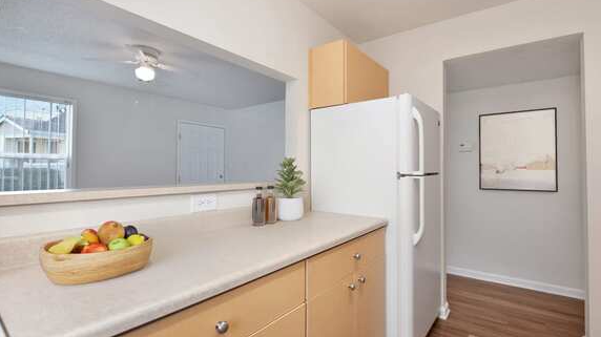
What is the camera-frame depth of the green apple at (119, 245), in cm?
85.6
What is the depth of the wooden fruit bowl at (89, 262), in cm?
77.0
